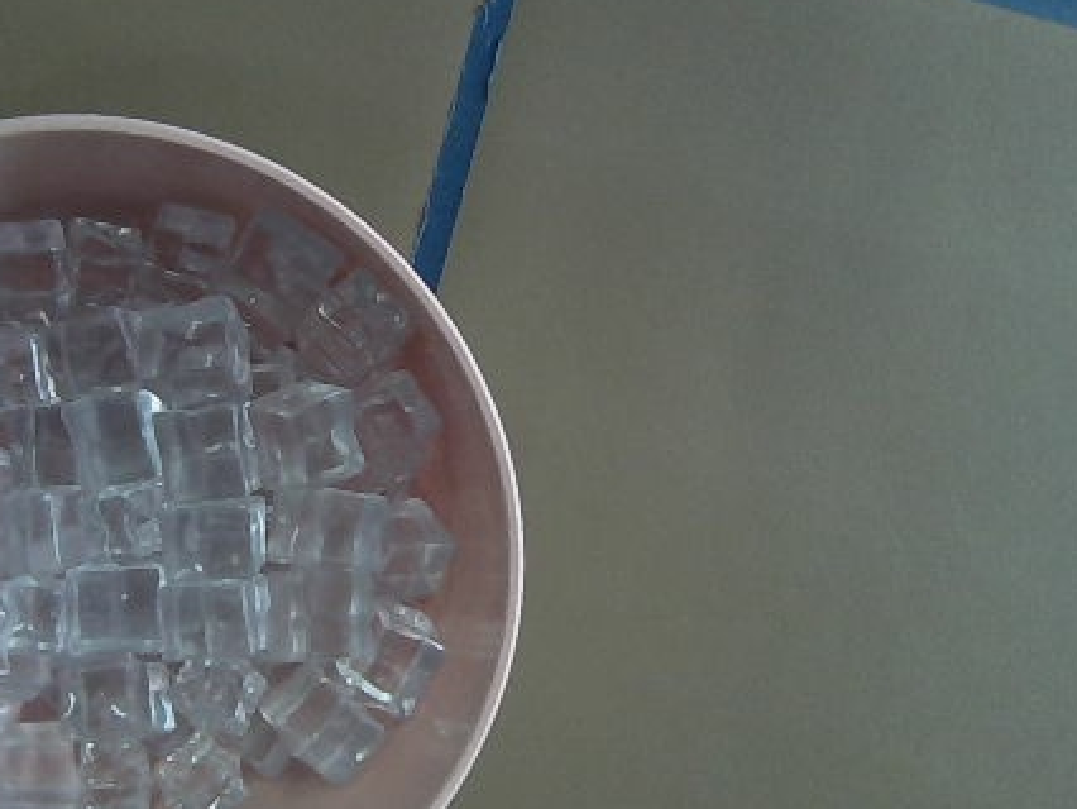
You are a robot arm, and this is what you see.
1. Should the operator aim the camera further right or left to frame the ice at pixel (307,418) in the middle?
left
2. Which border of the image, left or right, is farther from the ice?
right
